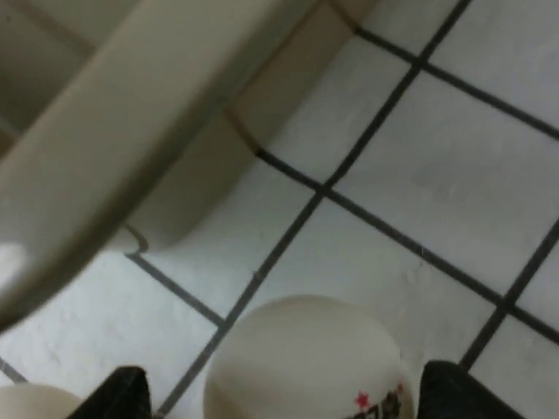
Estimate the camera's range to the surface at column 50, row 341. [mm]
160 millimetres
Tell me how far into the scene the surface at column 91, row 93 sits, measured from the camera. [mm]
71 millimetres
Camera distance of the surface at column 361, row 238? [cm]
15.3 centimetres
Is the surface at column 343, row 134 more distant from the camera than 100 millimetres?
Yes
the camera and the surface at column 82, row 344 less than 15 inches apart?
Yes
